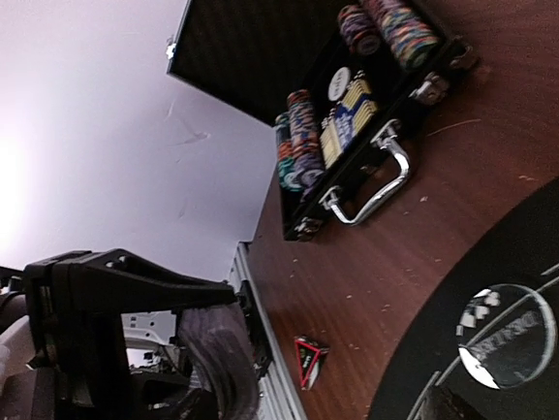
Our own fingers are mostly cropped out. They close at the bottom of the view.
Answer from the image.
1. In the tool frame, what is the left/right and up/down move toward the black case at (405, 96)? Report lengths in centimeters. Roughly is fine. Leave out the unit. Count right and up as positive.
[+7, +9]
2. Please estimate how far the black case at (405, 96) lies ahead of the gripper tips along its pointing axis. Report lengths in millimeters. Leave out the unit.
195
